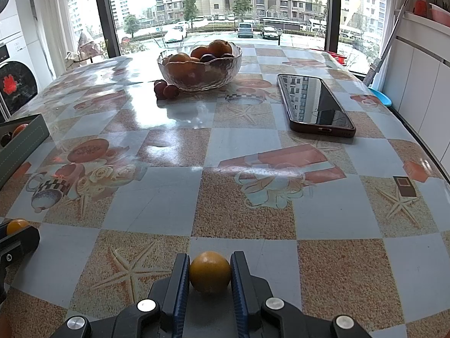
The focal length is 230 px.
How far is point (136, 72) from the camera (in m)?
0.405
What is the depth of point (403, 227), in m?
0.129
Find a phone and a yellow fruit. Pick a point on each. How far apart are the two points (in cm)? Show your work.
Phone: at (312, 109), depth ≈ 23.1 cm
Yellow fruit: at (208, 271), depth ≈ 10.7 cm
Offset in the image plane ≈ 18.0 cm
Depth offset = 23.1 − 10.7 = 12.4 cm
Straight-line distance = √(offset in the image plane² + depth offset²) = √(18.0² + 12.4²) = 21.9 cm
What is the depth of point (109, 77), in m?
0.417
